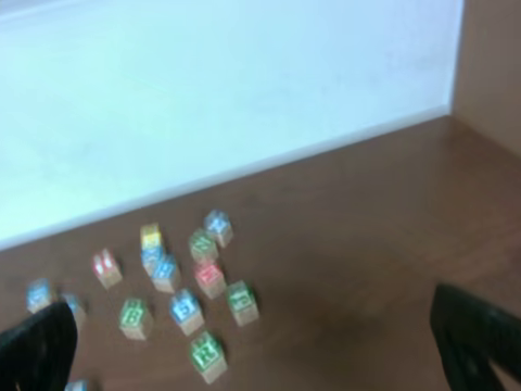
gripper lateral delta to the blue-lettered cube at pixel (186, 311):
left 7.2 cm
remaining stroke from fingertips to the blue-lettered cube at pixel (186, 311):
26.9 cm
